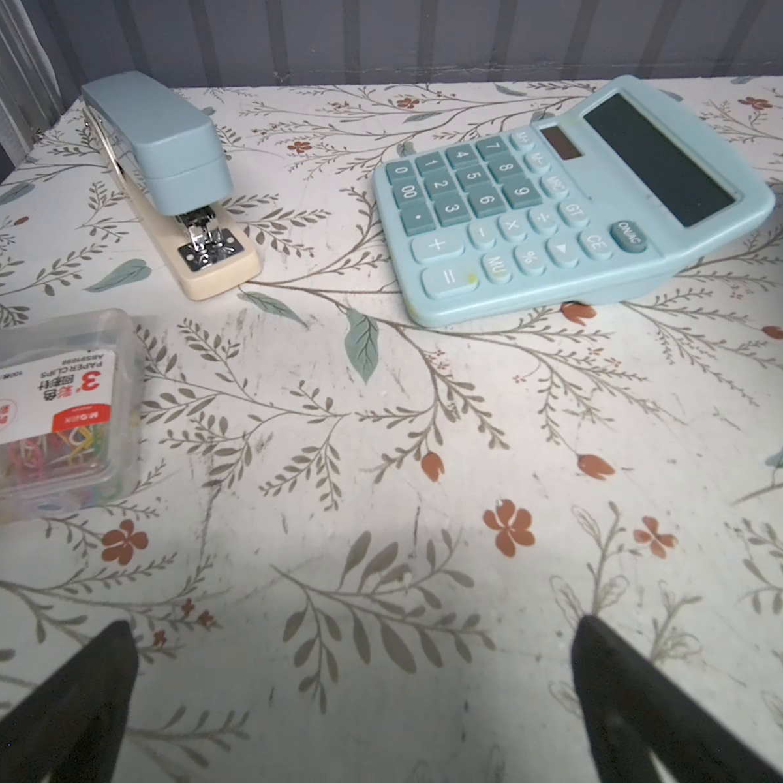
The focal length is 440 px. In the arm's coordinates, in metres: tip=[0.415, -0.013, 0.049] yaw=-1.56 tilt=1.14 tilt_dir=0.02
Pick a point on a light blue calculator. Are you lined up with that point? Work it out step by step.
Light blue calculator: pixel (575, 207)
Spot straight below the gripper: (355, 669)
Offset right in the image ≈ 0.103 m
Offset up in the image ≈ 0.166 m
Image right, in the arm's axes = (cos(yaw), sin(yaw)) = (cos(-1.56), sin(-1.56)) = (0.011, -1.000)
Image up, in the arm's axes = (-sin(yaw), cos(yaw)) = (1.000, 0.011)
Move = offset right · image right + offset up · image up = 0.103 · (0.011, -1.000) + 0.166 · (1.000, 0.011) = (0.167, -0.101) m
New position = tip + move = (0.415, -0.013) + (0.167, -0.101) = (0.582, -0.114) m
Length of the move = √(0.167² + (-0.101)²) = 0.195 m
Lined up (within 0.02 m)? 0.195 ≥ 0.02, so no
